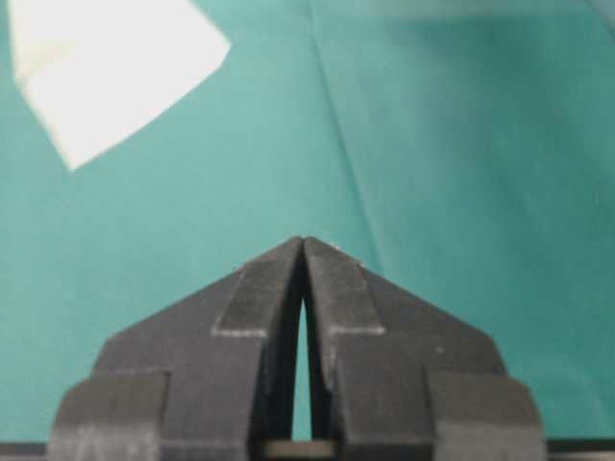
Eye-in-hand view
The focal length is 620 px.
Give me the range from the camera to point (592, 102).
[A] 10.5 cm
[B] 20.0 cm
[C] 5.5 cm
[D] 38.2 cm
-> D
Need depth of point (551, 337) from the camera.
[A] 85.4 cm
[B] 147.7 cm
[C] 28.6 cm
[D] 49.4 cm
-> C
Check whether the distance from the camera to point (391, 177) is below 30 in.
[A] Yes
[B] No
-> A
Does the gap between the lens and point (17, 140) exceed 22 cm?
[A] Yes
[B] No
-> A
